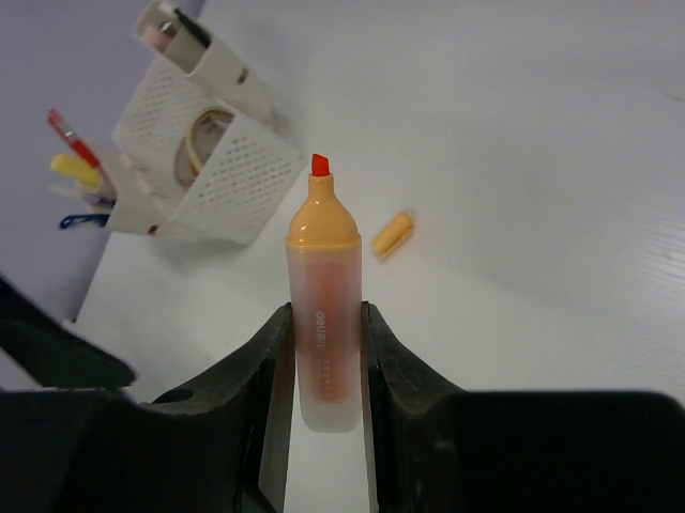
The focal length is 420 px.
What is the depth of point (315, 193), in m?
0.123
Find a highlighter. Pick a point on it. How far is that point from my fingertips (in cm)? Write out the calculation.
Where the fingertips would meet: at (329, 314), depth: about 14.9 cm
Highlighter: at (324, 241), depth: about 12.4 cm
Ahead = object depth - fingertip depth = 12.4 - 14.9 = -2.5 cm
Right of the fingertips: about -0.1 cm
Down from the fingertips: about -2.5 cm
Distance = sqrt(ahead^2 + right^2 + down^2) = sqrt((-2.5)^2 + (-0.1)^2 + (-2.5)^2) = 3.5 cm
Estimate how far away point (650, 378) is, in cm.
25.0
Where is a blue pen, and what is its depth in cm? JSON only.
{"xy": [77, 219], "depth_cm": 36.8}
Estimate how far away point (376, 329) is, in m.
0.115
